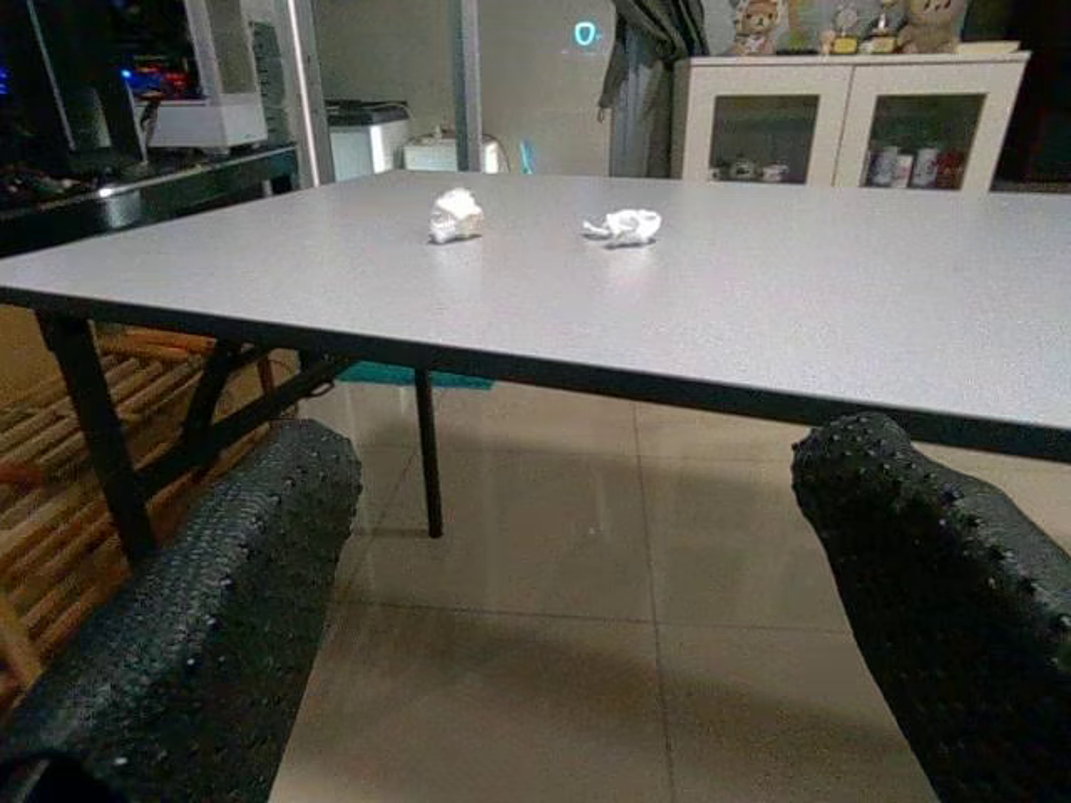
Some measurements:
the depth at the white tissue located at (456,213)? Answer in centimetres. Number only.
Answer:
61.7
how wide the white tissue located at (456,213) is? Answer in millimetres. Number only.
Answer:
48
